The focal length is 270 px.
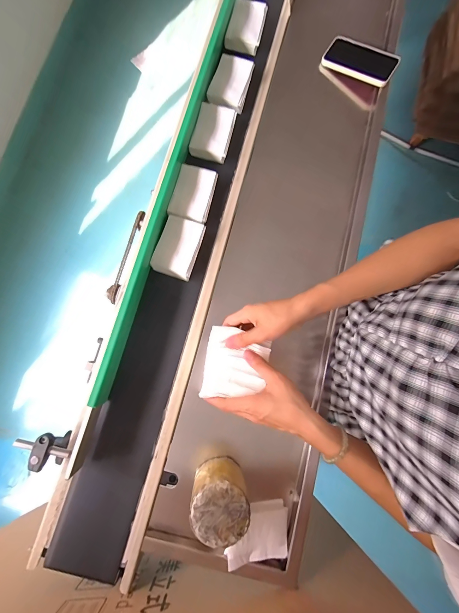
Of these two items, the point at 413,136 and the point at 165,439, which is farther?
the point at 413,136

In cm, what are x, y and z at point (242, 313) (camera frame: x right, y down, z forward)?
(2.1, 1.0, 43.6)

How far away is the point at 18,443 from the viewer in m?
0.42

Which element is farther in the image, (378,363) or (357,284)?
(357,284)

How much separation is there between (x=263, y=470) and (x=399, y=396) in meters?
0.44

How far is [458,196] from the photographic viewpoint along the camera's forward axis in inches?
64.71

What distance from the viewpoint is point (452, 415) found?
0.21m

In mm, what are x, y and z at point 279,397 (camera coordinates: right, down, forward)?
(69, 125, 374)

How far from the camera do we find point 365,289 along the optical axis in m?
0.39

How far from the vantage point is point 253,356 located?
40.9 centimetres

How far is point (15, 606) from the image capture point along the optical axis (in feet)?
1.51

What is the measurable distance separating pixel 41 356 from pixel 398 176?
239.6 centimetres

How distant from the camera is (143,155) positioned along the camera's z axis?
5.377 ft

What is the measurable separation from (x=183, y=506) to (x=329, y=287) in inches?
17.98

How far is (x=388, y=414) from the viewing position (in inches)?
10.88

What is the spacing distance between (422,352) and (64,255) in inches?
73.74

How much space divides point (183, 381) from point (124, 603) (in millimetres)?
334

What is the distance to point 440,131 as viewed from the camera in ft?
4.74

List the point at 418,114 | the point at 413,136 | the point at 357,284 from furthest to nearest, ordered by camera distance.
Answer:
the point at 413,136 > the point at 418,114 > the point at 357,284

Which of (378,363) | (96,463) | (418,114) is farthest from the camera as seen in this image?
(418,114)

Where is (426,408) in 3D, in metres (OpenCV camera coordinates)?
(0.172, 0.089, 0.237)

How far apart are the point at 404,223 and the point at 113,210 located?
1.82 m

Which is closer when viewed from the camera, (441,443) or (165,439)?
(441,443)
